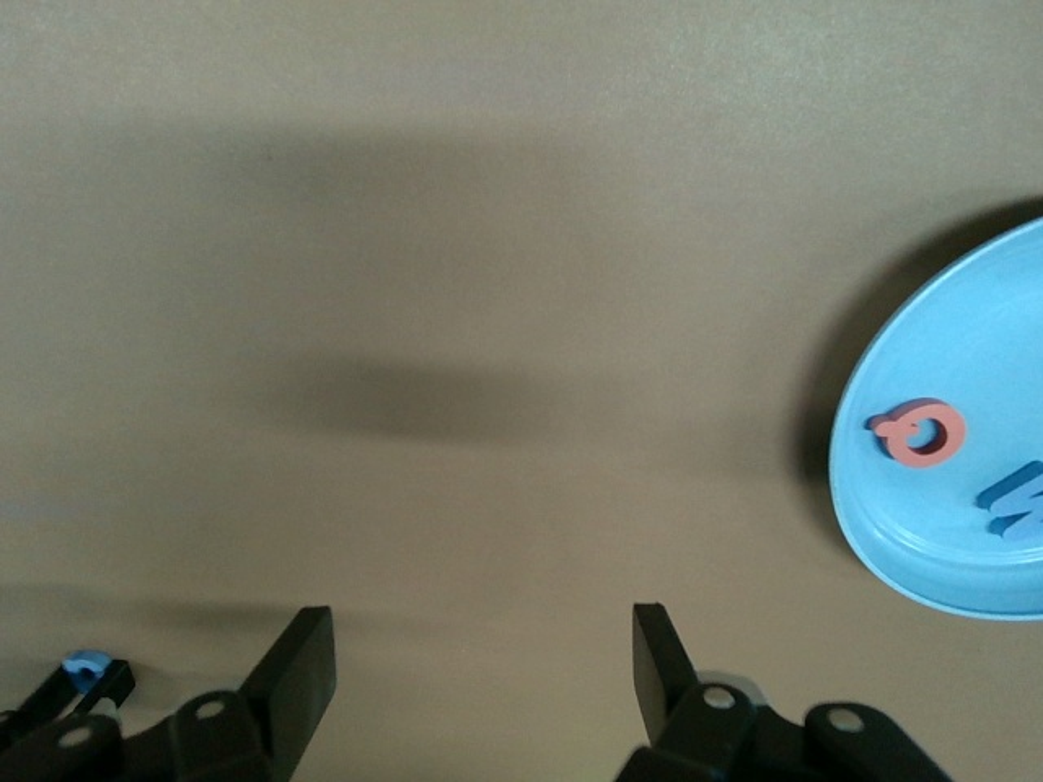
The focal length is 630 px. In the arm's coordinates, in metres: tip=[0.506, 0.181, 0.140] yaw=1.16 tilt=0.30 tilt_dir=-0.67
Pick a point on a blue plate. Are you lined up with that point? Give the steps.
Blue plate: at (950, 530)
Going straight down, the gripper lands at: (521, 400)
Gap right in the picture: about 0.211 m
Gap up in the picture: about -0.065 m
Picture right, in the arm's axes = (cos(yaw), sin(yaw)) = (cos(1.16), sin(1.16)) = (0.399, 0.917)
Picture up, in the arm's axes = (-sin(yaw), cos(yaw)) = (-0.917, 0.399)
Move = gap right * picture right + gap up * picture up = 0.211 * (0.399, 0.917) + (-0.065) * (-0.917, 0.399) = (0.144, 0.168) m
New position = tip + move = (0.506, 0.181) + (0.144, 0.168) = (0.650, 0.349) m
Distance to move = sqrt(0.144^2 + 0.168^2) = 0.221 m
Lined up (within 0.02 m)? 0.221 >= 0.02, so no
